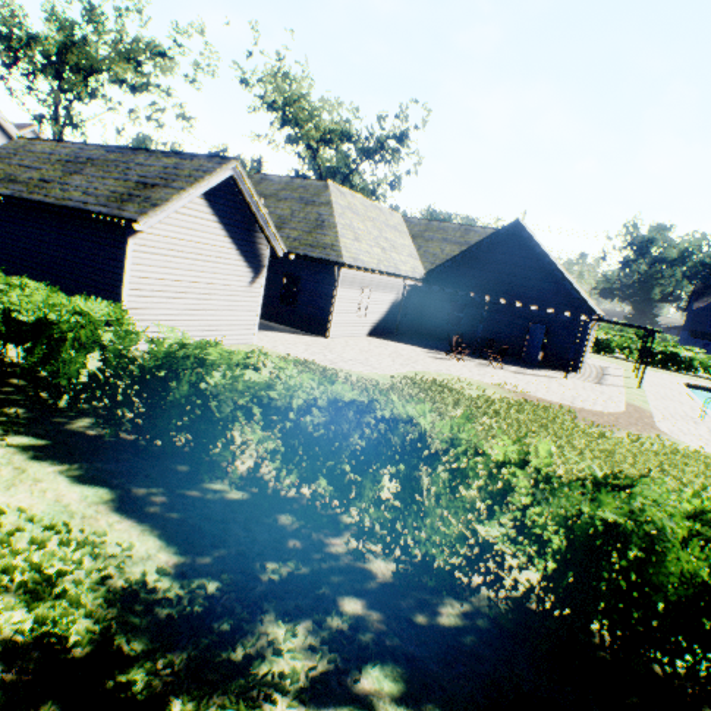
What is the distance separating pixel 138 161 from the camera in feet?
48.8

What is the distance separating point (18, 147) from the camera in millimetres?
18184

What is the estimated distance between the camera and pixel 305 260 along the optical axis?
2131 cm

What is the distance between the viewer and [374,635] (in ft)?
14.7

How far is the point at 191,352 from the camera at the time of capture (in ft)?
23.0

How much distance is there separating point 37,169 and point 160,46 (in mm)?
21878

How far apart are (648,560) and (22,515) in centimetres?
620

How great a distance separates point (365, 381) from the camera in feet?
47.3

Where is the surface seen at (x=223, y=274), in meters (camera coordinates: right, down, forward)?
(-4.15, -2.58, 15.24)

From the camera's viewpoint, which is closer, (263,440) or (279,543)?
(279,543)

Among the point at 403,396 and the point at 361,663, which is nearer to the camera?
the point at 361,663

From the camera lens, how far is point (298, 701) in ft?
12.0

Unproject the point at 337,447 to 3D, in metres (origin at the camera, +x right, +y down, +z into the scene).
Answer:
(-0.19, 1.08, 5.55)

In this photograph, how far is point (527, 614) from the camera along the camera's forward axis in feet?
15.4

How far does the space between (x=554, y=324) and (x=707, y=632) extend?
2379 cm

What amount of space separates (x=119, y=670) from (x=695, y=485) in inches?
452

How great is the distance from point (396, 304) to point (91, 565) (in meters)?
23.1

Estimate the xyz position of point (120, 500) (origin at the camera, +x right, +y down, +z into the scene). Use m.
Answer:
(-2.80, 1.74, 5.91)

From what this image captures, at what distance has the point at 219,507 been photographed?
20.4 ft

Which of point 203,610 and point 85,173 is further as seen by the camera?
point 85,173

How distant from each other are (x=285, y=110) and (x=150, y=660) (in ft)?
169

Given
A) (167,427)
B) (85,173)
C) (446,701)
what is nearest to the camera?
(446,701)

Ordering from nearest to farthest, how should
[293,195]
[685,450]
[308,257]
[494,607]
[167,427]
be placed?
[494,607], [167,427], [685,450], [308,257], [293,195]
